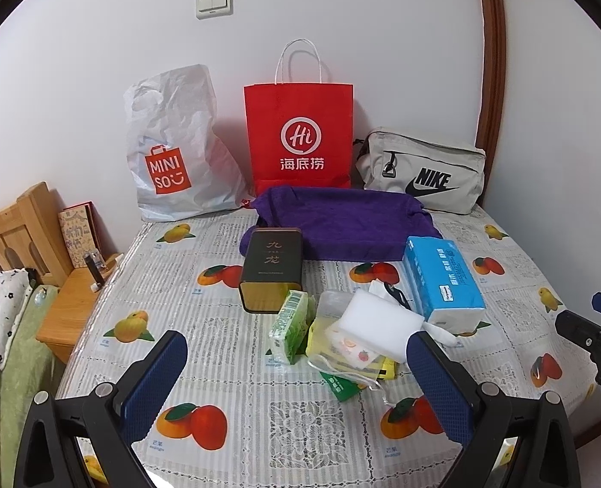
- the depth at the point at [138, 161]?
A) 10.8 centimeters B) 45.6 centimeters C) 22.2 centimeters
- B
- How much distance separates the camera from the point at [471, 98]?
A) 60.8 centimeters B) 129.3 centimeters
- A
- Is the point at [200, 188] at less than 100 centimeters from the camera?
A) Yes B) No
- A
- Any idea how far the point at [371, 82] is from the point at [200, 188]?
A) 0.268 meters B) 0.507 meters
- B
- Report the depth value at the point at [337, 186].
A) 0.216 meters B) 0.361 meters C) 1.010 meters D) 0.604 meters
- D
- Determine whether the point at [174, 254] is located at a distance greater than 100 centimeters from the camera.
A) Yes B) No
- B
